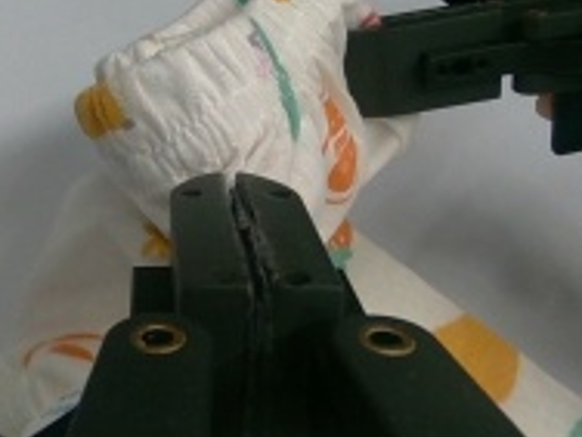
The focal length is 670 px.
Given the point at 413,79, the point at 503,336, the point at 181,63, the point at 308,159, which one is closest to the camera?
the point at 181,63

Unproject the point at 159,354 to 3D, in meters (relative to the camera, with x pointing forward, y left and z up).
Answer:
(0.069, 0.014, -0.014)

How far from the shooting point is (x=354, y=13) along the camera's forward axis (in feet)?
0.59

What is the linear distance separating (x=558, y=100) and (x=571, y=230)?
0.11 m

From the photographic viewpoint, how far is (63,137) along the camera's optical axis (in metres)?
0.21

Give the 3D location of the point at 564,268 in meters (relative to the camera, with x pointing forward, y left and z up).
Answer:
(0.299, -0.110, -0.020)

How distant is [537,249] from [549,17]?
0.14 m

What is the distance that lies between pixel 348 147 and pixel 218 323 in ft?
0.33

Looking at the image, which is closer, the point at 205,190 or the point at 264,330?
the point at 264,330

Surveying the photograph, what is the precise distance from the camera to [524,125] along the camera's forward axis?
367 millimetres

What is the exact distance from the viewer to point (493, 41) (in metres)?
0.18

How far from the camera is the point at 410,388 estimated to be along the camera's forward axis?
67 millimetres

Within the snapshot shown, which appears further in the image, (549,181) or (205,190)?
(549,181)

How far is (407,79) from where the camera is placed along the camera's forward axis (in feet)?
0.60

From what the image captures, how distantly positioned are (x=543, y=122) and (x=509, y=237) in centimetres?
11.1

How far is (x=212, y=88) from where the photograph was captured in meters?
0.12

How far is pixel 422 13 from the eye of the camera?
184 mm

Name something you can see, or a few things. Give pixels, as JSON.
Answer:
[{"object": "gathered elastic band", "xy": [212, 91]}]
